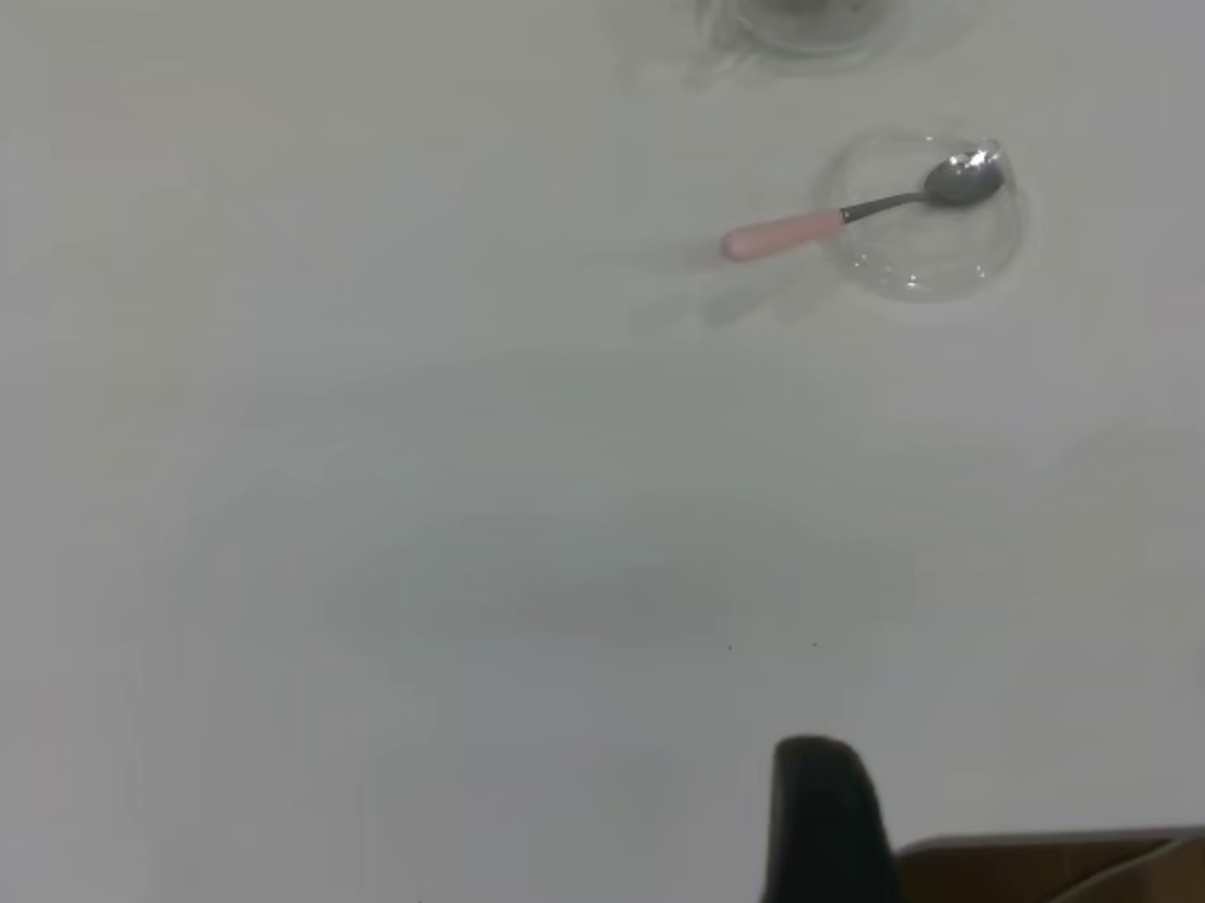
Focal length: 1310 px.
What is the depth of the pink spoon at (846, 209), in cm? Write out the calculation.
True span: about 12.5 cm
Edge pixels: (722, 241), (1001, 170)
Apparent span = sqrt((1001 - 722)^2 + (241 - 170)^2) = 288 px
Depth = focal length * true span / apparent span = 1310 * 12.5 / 288 = 56.9 cm
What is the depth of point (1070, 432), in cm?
52.5
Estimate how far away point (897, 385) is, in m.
0.54
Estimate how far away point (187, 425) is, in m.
0.53
